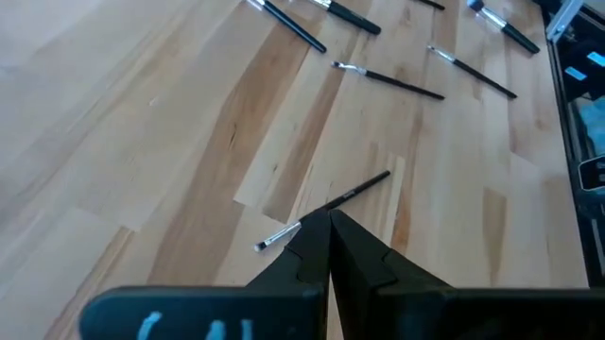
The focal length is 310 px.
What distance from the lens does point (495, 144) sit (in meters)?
0.35

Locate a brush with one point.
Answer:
(326, 207)

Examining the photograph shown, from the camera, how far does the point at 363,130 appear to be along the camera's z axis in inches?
11.65

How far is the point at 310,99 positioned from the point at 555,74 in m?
0.45

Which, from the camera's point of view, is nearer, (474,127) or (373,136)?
(373,136)

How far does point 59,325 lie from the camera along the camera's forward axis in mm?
165

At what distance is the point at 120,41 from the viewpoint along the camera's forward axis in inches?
9.90

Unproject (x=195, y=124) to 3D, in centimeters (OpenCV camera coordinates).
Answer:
(-8.7, -3.9, 24.2)

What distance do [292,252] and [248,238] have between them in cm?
15.3

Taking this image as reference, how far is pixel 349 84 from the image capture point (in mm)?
317

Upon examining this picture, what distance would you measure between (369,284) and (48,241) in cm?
20.3

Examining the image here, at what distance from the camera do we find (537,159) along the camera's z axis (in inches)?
14.51

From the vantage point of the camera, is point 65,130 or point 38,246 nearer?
point 38,246

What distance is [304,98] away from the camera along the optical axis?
28.9 centimetres

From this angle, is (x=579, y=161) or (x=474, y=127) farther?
(x=579, y=161)

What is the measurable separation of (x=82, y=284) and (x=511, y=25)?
2.087ft

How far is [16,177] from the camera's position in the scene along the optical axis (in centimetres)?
18.8

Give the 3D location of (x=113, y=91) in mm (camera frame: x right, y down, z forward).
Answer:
(-146, -63, 231)
